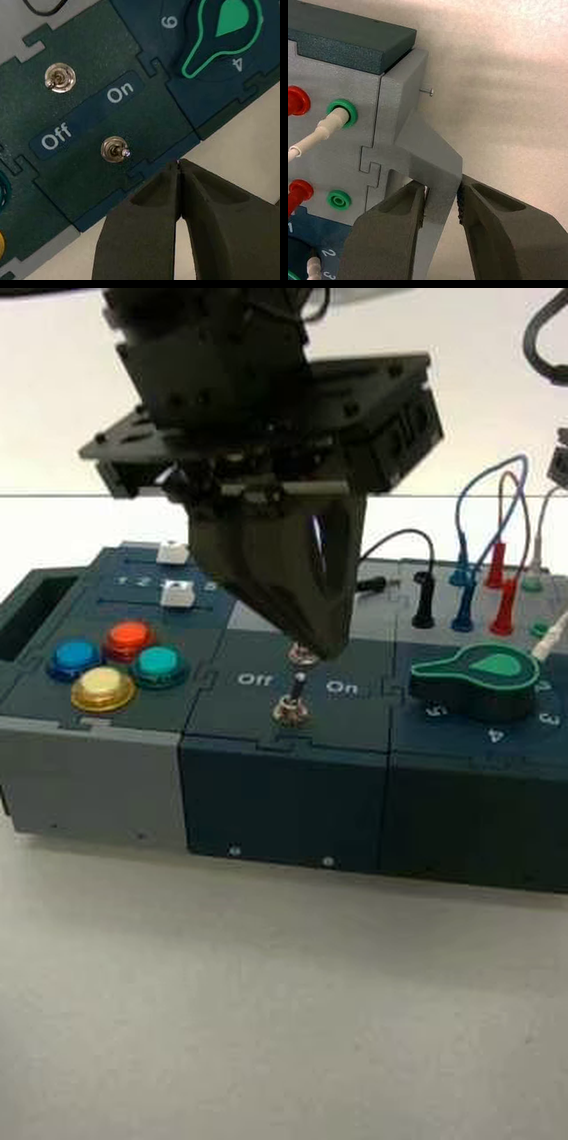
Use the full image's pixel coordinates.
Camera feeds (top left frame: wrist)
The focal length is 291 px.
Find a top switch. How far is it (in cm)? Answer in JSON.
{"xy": [58, 78], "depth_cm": 18.5}
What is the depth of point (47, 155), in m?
0.191
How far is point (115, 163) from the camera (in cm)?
20.5
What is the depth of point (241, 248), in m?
0.070
